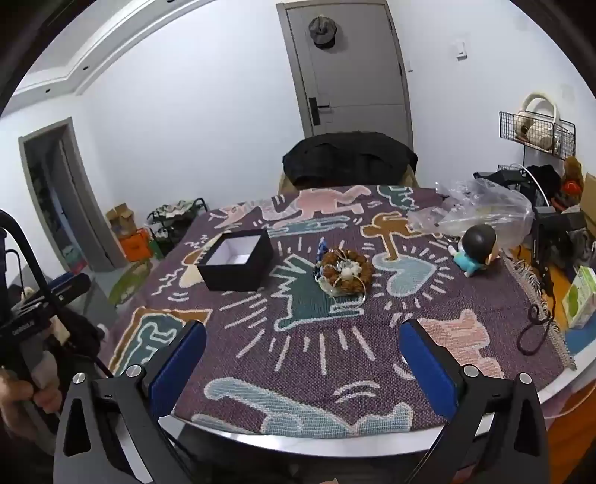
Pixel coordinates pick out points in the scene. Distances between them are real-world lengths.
dist the point at (306, 273) to the point at (309, 327)?
Answer: 12.0 cm
dist the point at (111, 254) to the point at (407, 244)?
Answer: 314.4 cm
dist the point at (393, 104) to the point at (453, 150)?
Answer: 74.0 cm
Is the point at (309, 327) in excess of 20 cm from the lens?
Answer: Yes
Need depth of the point at (453, 150) from the camera.
Answer: 100.2 cm
How far does the point at (327, 127) lie from the point of view of this shot?
Answer: 158.5 cm
How do the point at (393, 104) and the point at (407, 244) compare, which is closer to the camera?
Answer: The point at (407, 244)
